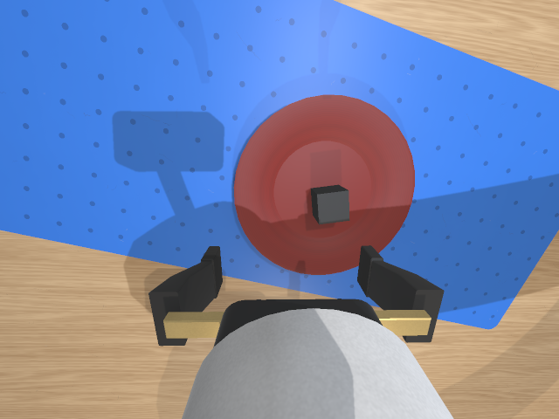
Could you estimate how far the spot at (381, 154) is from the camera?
23.9 cm
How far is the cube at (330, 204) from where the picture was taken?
22.5 cm
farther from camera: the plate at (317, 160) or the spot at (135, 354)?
The spot at (135, 354)
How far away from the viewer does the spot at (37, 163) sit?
22.9 cm
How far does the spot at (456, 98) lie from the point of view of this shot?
23.8 cm
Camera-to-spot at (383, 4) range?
21.1 cm
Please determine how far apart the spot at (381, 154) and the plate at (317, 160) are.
6.6 cm
